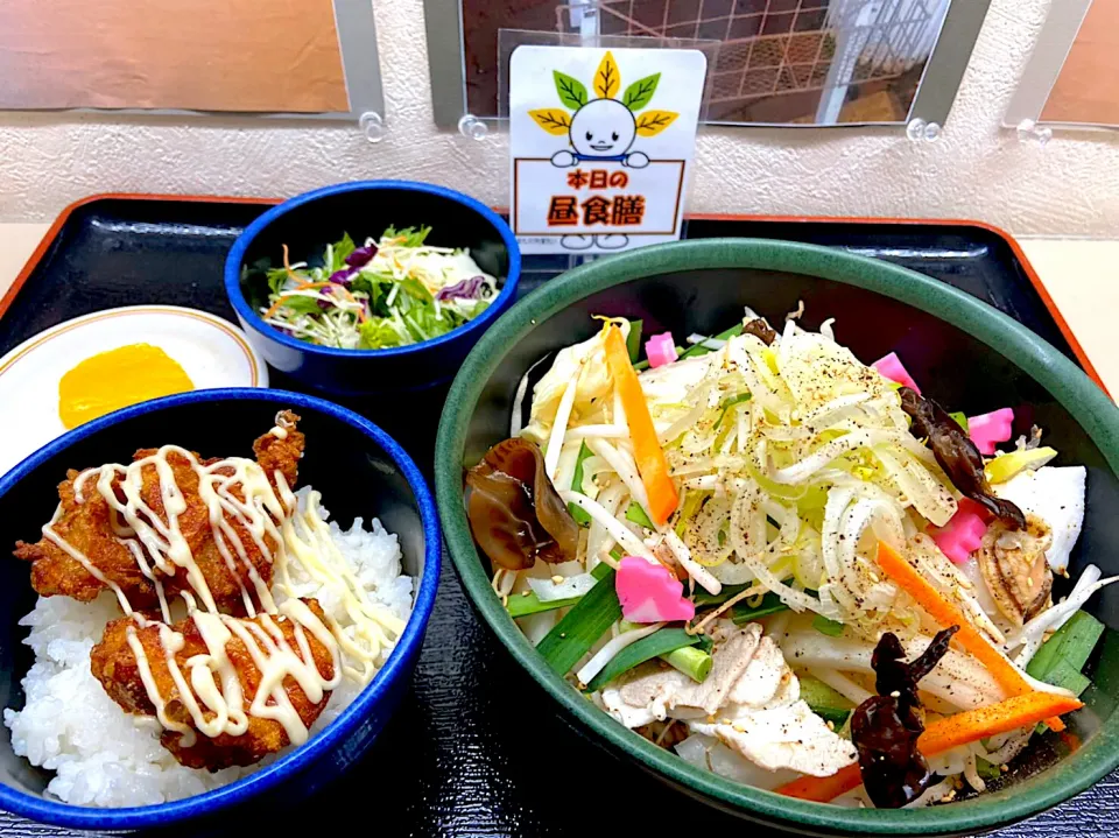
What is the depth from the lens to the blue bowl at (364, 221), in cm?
39.8
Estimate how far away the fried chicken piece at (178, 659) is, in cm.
24.8
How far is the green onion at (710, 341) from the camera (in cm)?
34.0
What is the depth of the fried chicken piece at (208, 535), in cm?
27.1
